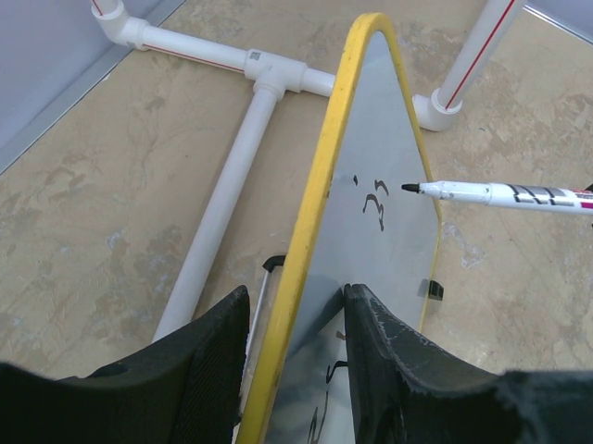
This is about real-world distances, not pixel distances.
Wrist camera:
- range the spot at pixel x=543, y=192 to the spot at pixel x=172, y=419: 158mm
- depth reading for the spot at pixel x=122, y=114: 456mm
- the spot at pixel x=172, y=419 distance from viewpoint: 63mm
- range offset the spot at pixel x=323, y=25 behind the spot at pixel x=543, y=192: 344mm
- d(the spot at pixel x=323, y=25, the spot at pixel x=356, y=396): 488mm
